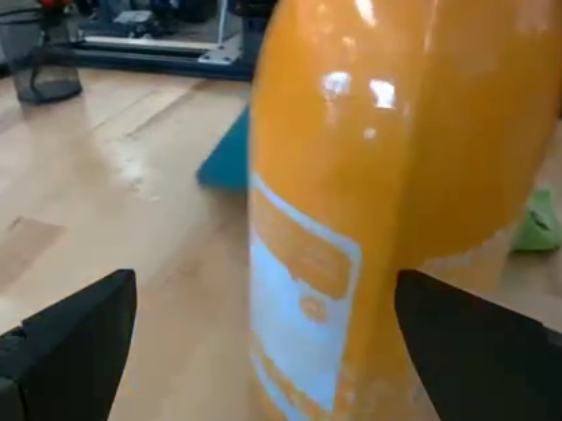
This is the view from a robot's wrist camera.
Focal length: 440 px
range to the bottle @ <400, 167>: 106 millimetres
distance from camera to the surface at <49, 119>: 472 millimetres
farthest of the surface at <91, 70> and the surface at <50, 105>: the surface at <91, 70>
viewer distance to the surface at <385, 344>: 135 millimetres
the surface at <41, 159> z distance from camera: 391 millimetres
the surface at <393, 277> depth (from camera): 121 millimetres
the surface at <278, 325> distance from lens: 151 millimetres
